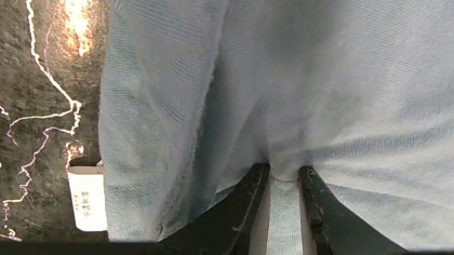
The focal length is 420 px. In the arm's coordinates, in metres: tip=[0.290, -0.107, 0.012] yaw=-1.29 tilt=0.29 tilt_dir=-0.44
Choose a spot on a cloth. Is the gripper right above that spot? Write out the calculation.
Cloth: pixel (400, 24)
Going straight down, the gripper lands at: (282, 174)
Error right in the picture ≈ 0.031 m
Error up in the picture ≈ 0.059 m
Picture right, in the arm's axes = (cos(yaw), sin(yaw)) = (cos(-1.29), sin(-1.29)) = (0.277, -0.961)
Picture up, in the arm's axes = (-sin(yaw), cos(yaw)) = (0.961, 0.277)
Move = error right · picture right + error up · picture up = 0.031 · (0.277, -0.961) + 0.059 · (0.961, 0.277) = (0.065, -0.013) m
New position = tip + move = (0.290, -0.107) + (0.065, -0.013) = (0.355, -0.120) m
Distance to move = √(0.065² + (-0.013)²) = 0.066 m
Lined up (within 0.02 m)? 0.066 ≥ 0.02, so no
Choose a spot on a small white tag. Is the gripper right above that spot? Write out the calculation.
Small white tag: pixel (85, 179)
Going straight down, the gripper lands at: (282, 174)
Error right in the picture ≈ -0.066 m
Error up in the picture ≈ 0.005 m
Picture right, in the arm's axes = (cos(yaw), sin(yaw)) = (cos(-1.29), sin(-1.29)) = (0.277, -0.961)
Picture up, in the arm's axes = (-sin(yaw), cos(yaw)) = (0.961, 0.277)
Move = error right · picture right + error up · picture up = -0.066 · (0.277, -0.961) + 0.005 · (0.961, 0.277) = (-0.013, 0.065) m
New position = tip + move = (0.290, -0.107) + (-0.013, 0.065) = (0.277, -0.042) m
Distance to move = √((-0.013)² + 0.065²) = 0.066 m
Lined up (within 0.02 m)? 0.066 ≥ 0.02, so no
